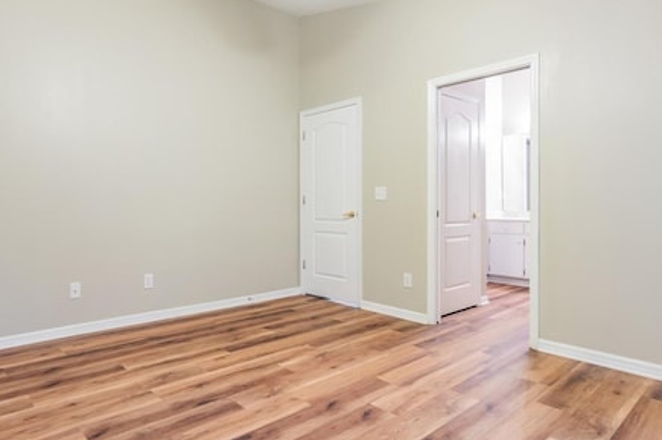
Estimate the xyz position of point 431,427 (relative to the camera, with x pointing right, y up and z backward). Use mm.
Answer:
(459, -977, -2141)

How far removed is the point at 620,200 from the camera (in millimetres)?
3051

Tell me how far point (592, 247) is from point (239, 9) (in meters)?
3.71

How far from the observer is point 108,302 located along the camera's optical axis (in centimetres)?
341

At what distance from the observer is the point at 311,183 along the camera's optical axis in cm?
486

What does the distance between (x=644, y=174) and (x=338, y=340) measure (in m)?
2.27

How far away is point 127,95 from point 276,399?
2.72 meters

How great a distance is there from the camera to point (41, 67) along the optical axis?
3.00 m

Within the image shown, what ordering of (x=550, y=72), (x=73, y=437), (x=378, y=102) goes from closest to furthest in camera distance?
(x=73, y=437) → (x=550, y=72) → (x=378, y=102)

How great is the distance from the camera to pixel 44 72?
3.01 m

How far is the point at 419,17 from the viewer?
12.9 ft

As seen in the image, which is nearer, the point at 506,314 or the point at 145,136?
the point at 145,136

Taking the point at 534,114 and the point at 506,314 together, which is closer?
the point at 534,114

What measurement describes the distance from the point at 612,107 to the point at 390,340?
217 centimetres

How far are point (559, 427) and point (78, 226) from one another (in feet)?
10.9

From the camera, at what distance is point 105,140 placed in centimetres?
336

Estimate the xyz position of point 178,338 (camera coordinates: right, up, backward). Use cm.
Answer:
(-119, -92, -326)

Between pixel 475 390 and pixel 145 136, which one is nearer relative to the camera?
pixel 475 390

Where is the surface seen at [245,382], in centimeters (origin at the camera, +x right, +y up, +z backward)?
(-51, -96, -253)

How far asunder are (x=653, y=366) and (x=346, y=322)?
2.08 meters

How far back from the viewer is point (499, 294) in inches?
212

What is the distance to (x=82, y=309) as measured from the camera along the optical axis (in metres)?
3.26

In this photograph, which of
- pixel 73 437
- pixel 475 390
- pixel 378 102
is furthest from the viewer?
pixel 378 102
